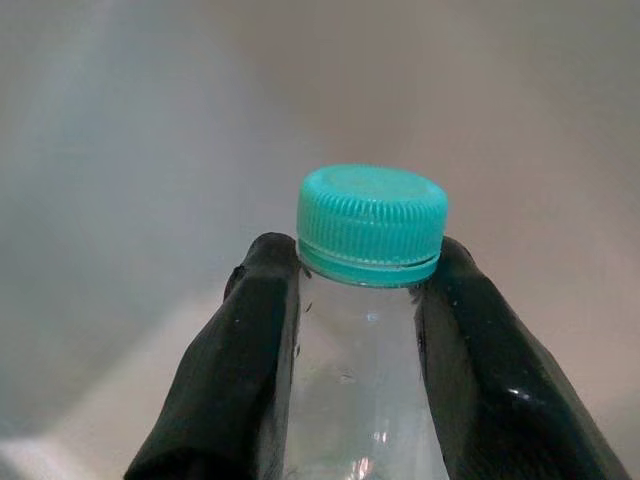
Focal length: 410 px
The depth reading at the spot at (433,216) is 2.9 inches.
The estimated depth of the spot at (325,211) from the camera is 2.9 inches.
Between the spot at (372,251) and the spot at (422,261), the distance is 0.4 inches.
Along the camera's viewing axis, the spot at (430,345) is 3.1 inches out.
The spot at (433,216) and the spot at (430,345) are 1.0 inches apart.
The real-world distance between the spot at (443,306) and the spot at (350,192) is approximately 1.0 inches.
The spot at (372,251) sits 2.9 inches from the camera.
